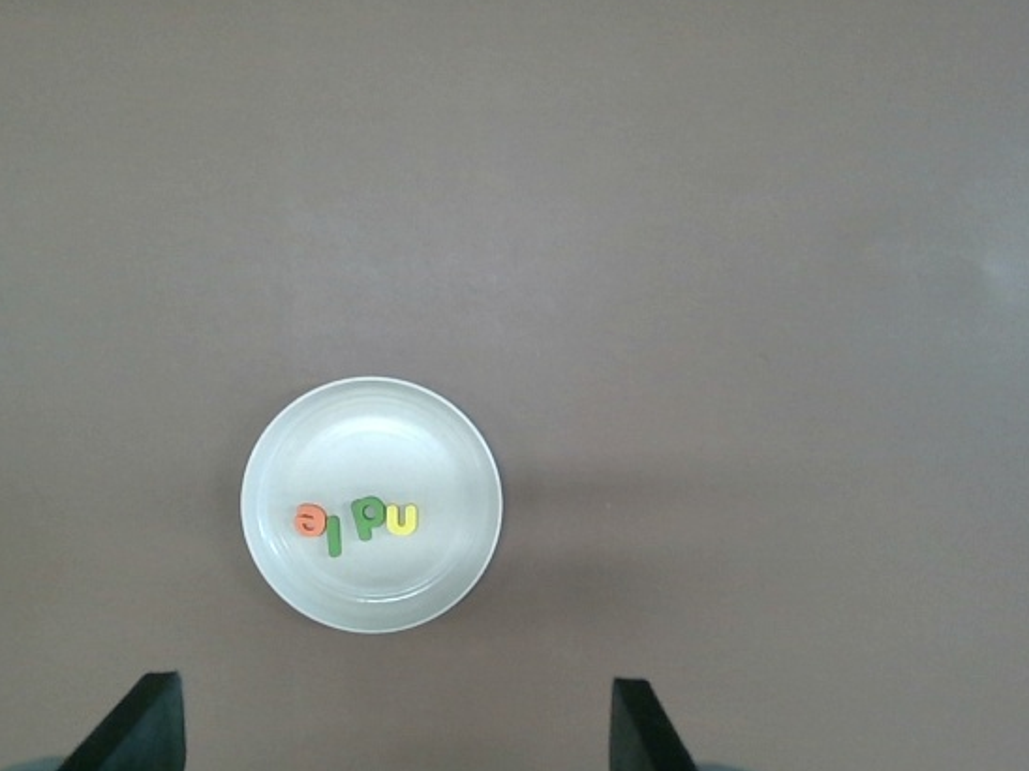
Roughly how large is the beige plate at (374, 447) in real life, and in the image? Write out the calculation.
Physical size ≈ 19.9 cm
Opposite edges: (241, 505), (502, 505)
Apparent size = 502 - 241 = 261 px
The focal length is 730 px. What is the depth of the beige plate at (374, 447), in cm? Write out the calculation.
Distance from the camera = focal length · physical size / apparent size = 730 · 19.9 / 261 = 55.7 cm
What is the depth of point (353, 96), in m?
0.549
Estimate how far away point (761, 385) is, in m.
0.572
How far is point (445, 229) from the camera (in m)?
0.559
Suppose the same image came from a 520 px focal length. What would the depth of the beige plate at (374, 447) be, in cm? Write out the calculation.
Distance from the camera = focal length · physical size / apparent size = 520 · 19.9 / 261 = 39.6 cm
